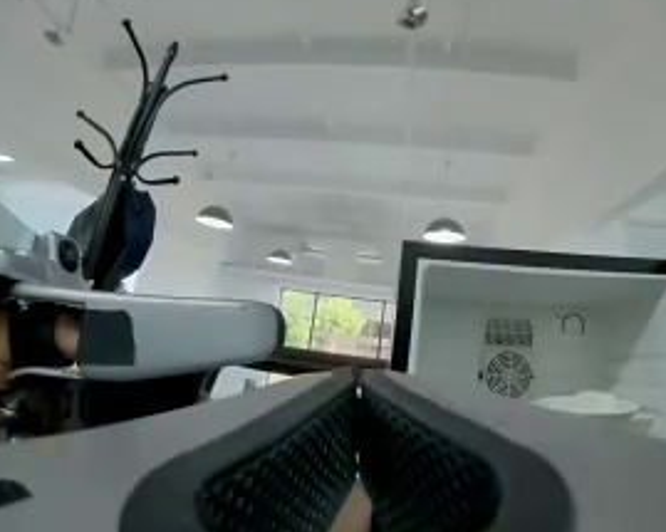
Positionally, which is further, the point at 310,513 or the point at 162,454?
the point at 310,513

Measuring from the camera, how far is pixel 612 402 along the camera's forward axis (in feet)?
1.91

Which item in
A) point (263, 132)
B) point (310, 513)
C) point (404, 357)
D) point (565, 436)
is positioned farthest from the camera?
point (263, 132)

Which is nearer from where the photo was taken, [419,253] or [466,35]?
[419,253]

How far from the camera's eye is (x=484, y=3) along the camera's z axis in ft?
8.76

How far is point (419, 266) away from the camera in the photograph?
585 millimetres

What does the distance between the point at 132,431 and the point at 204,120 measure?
18.793 ft

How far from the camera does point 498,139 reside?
176.07 inches

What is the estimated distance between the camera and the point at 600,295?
60.1 centimetres

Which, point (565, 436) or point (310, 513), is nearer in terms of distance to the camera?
point (565, 436)

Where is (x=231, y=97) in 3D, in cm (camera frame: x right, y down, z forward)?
(-137.2, -216.7, 450.2)

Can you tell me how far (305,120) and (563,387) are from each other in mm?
4682

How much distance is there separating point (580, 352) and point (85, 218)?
1.34m

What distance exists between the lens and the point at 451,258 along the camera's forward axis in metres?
0.56

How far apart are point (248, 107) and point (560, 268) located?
489.8 centimetres

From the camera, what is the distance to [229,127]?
5.13m

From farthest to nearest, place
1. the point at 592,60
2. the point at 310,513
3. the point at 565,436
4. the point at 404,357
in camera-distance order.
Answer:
the point at 592,60 > the point at 404,357 > the point at 310,513 > the point at 565,436

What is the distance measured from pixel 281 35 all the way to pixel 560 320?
12.742 ft

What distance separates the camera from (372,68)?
3.60 m

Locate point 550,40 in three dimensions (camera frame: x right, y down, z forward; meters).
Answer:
(2.182, -2.152, 2.904)

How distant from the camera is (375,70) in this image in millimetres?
3650

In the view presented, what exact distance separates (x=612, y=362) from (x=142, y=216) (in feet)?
4.07

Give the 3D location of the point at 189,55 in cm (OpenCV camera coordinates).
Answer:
(-177.6, -244.7, 387.4)
